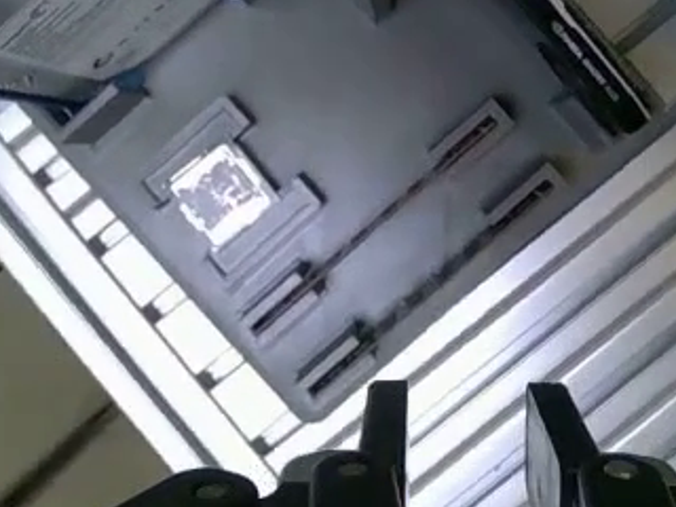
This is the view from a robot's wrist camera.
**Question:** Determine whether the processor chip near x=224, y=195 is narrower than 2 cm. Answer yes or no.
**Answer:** no

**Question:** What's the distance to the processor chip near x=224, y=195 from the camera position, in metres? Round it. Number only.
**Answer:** 0.36

